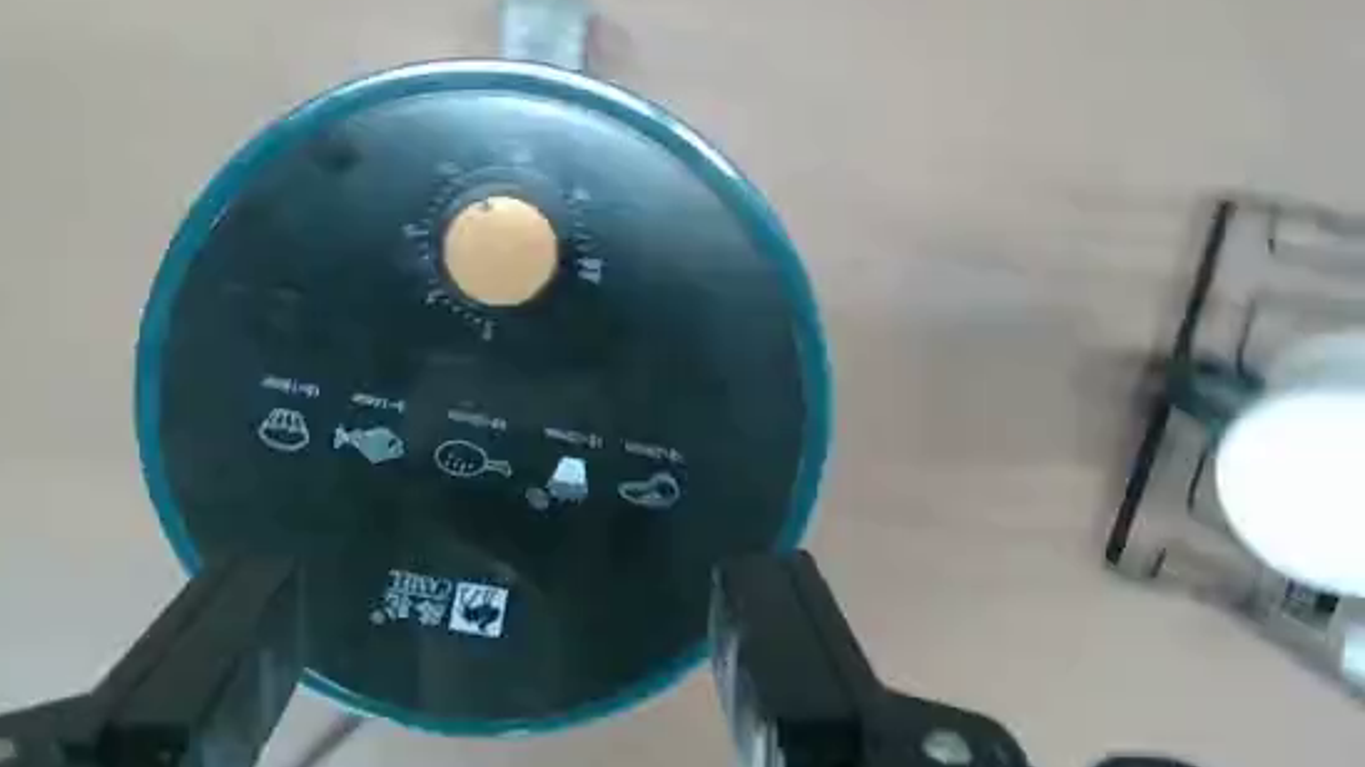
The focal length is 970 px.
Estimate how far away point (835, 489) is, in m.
0.561
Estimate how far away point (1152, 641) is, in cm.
57.0
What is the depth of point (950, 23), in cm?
52.6
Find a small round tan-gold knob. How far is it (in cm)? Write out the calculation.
Location: (499, 250)
Opposite edges: (442, 251), (559, 251)
Apparent size = 559 - 442 = 117 px
Physical size ~ 3.1 cm
Distance = focal length * physical size / apparent size = 970 * 3.1 / 117 = 25.7 cm
